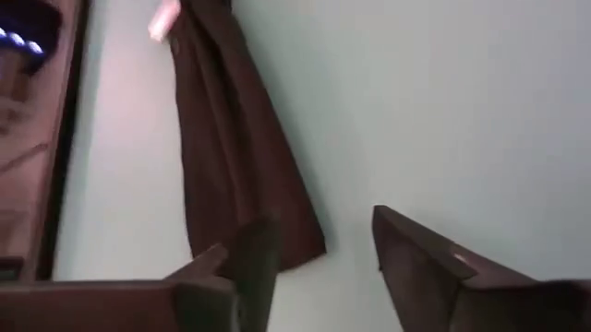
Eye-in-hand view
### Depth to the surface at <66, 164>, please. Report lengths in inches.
12.5

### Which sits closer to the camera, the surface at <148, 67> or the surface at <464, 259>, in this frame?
surface at <464, 259>

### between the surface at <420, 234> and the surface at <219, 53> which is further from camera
surface at <219, 53>

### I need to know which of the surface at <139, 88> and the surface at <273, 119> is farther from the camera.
surface at <139, 88>

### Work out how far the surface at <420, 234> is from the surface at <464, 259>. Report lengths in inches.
0.6

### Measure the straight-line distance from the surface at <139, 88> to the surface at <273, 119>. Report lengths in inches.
7.0

